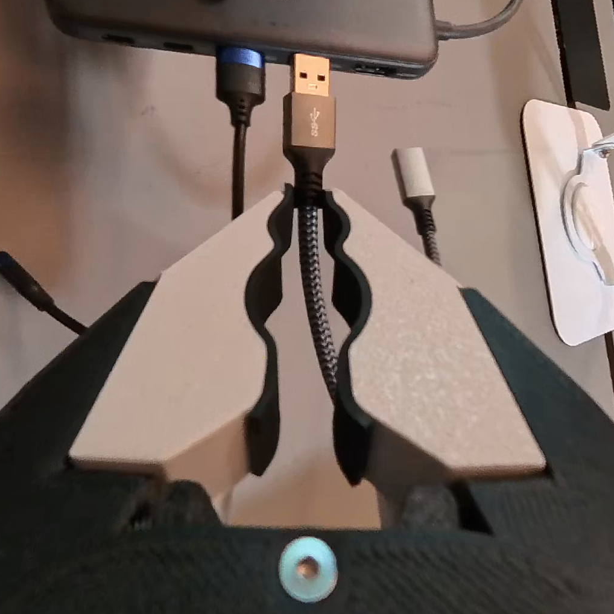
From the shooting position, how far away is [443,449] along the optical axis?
0.07m

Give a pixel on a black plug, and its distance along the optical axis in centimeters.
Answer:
(240, 75), 13.5 centimeters

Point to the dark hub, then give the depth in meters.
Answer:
[239,6], 0.134 meters

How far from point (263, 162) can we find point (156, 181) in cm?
6.1

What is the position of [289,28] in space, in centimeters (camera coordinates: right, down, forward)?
(-0.5, -8.6, 13.7)

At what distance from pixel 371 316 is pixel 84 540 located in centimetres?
5.2

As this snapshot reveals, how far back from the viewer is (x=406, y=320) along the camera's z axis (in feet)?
0.29

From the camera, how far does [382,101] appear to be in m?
0.31

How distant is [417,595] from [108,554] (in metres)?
0.03

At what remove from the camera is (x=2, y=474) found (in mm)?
66

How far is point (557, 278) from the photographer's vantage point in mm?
431

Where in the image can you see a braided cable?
(317, 294)

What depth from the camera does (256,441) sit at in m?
0.08

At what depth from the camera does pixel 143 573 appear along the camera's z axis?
0.178 ft

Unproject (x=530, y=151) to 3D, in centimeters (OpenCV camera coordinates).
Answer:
(19.9, -14.1, 41.4)

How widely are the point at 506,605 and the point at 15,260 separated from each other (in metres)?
0.19

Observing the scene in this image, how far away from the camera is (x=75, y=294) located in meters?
0.20
